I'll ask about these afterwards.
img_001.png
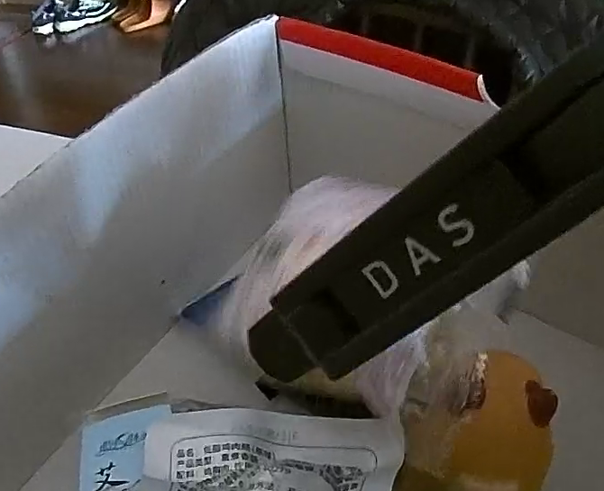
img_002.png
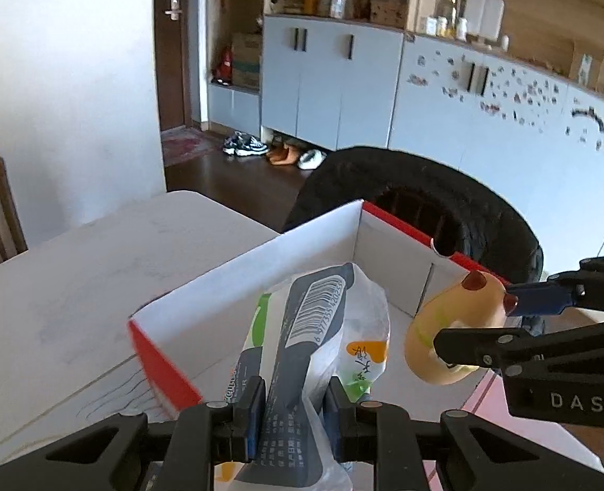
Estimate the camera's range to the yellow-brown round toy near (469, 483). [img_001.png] 177 millimetres
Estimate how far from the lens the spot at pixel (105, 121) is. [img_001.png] 222 millimetres
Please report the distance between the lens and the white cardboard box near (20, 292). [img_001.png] 209 millimetres
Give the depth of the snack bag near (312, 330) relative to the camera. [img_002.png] 135 millimetres
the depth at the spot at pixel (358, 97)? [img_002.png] 2041 millimetres
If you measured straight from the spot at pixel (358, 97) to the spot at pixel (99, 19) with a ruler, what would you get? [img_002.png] 1443 millimetres
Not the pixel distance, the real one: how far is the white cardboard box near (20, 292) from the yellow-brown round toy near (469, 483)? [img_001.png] 152 millimetres
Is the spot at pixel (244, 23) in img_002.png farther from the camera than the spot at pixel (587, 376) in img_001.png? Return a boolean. true
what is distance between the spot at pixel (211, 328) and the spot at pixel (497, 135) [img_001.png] 215 millimetres
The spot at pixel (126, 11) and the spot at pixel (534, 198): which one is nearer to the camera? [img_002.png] the spot at pixel (126, 11)
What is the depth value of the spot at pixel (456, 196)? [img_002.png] 669 millimetres
